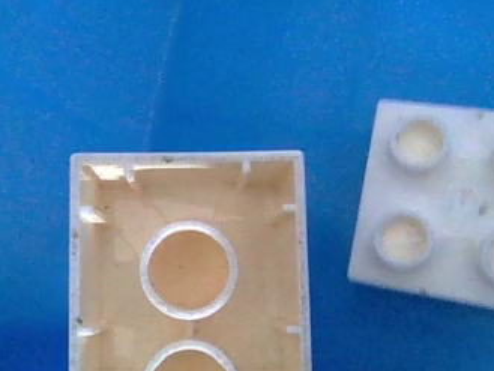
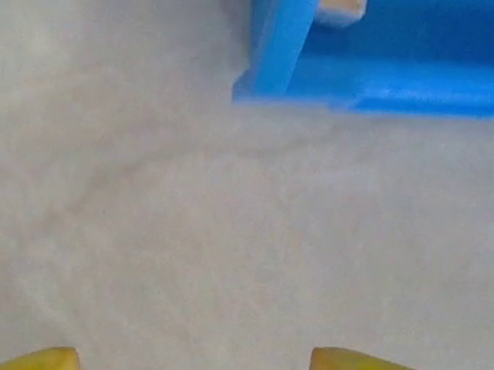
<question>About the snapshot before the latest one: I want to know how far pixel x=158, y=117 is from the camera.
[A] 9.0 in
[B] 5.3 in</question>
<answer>B</answer>
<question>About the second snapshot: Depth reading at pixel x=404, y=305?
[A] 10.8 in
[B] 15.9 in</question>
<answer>A</answer>
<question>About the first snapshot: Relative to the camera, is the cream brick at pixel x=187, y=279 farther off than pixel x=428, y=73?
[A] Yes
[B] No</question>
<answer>B</answer>
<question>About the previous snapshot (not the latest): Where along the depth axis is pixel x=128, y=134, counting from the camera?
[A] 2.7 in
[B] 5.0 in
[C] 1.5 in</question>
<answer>B</answer>
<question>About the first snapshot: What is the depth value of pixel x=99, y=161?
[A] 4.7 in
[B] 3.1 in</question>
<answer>B</answer>
